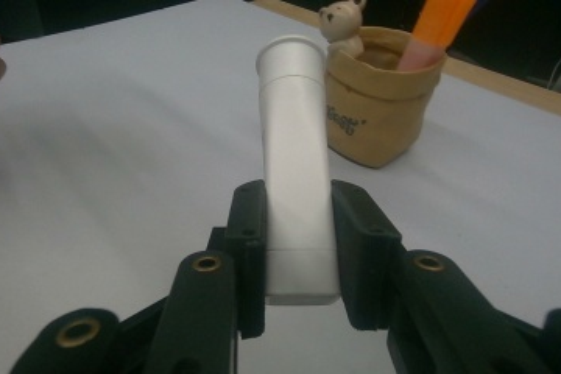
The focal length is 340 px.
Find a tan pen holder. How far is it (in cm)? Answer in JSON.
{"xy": [377, 97], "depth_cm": 21.6}
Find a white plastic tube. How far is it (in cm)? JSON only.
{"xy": [303, 268], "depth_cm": 7.7}
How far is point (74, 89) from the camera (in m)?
0.343
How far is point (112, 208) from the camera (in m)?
0.227
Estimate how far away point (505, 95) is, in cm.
37.2
